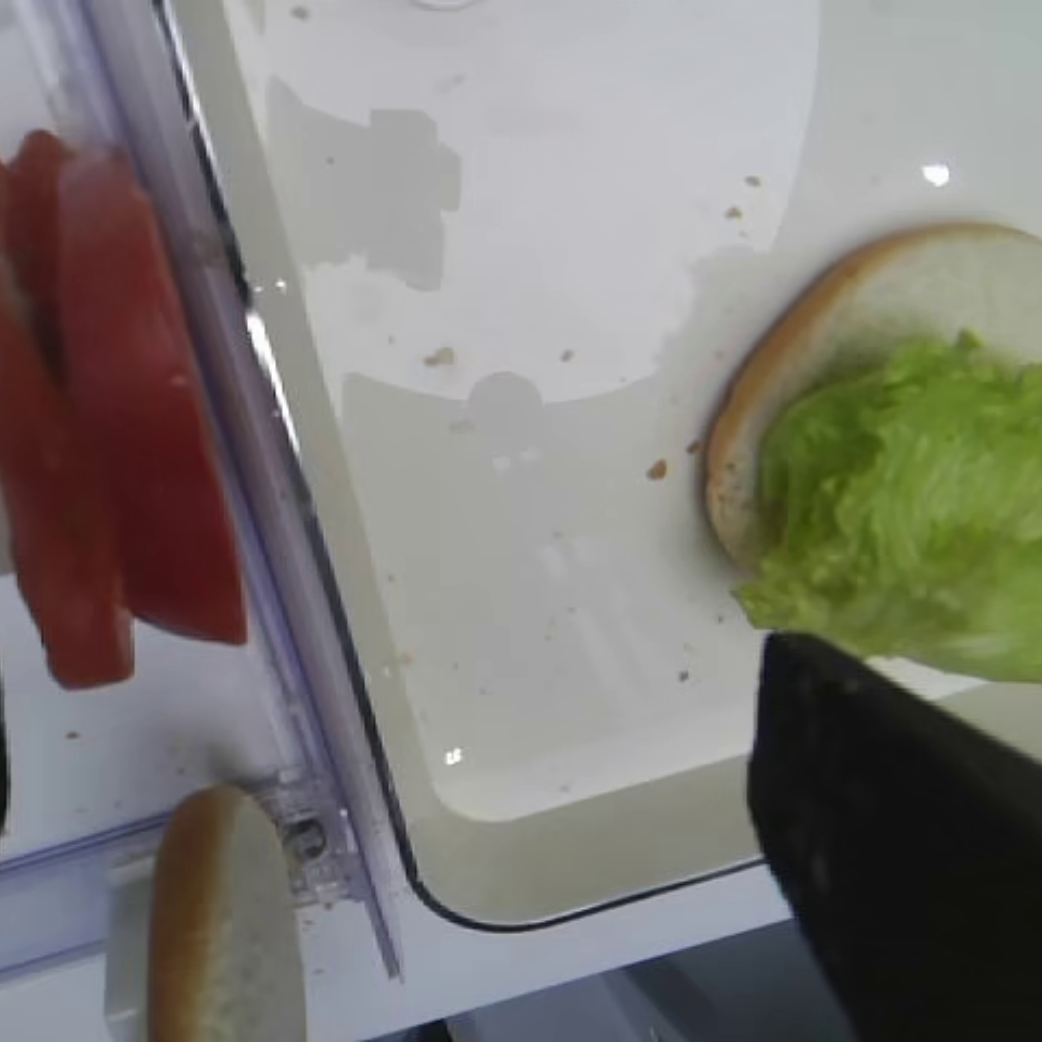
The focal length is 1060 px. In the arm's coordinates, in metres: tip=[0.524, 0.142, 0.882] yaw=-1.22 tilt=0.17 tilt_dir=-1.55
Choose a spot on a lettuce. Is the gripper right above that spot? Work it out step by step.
Lettuce: pixel (915, 476)
Spot straight below the gripper: (295, 404)
Error right in the image ≈ 0.117 m
Error up in the image ≈ -0.011 m
Image right, in the arm's axes = (cos(yaw), sin(yaw)) = (cos(-1.22), sin(-1.22)) = (0.344, -0.939)
Image up, in the arm's axes = (-sin(yaw), cos(yaw)) = (0.939, 0.344)
Move = error right * image right + error up * image up = 0.117 * (0.344, -0.939) + (-0.011) * (0.939, 0.344) = (0.030, -0.114) m
New position = tip + move = (0.524, 0.142) + (0.030, -0.114) = (0.554, 0.028) m
Distance to move = sqrt(0.030^2 + (-0.114)^2) = 0.118 m
Lined up (within 0.02 m)? 0.118 >= 0.02, so no
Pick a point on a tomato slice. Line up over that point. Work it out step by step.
Tomato slice: pixel (133, 374)
Spot straight below the gripper: (295, 404)
Error right in the image ≈ -0.026 m
Error up in the image ≈ 0.030 m
Image right, in the arm's axes = (cos(yaw), sin(yaw)) = (cos(-1.22), sin(-1.22)) = (0.344, -0.939)
Image up, in the arm's axes = (-sin(yaw), cos(yaw)) = (0.939, 0.344)
Move = error right * image right + error up * image up = -0.026 * (0.344, -0.939) + 0.030 * (0.939, 0.344) = (0.019, 0.035) m
New position = tip + move = (0.524, 0.142) + (0.019, 0.035) = (0.543, 0.177) m
Distance to move = sqrt(0.019^2 + 0.035^2) = 0.040 m
Already lined up (within 0.02 m)? 0.040 >= 0.02, so no
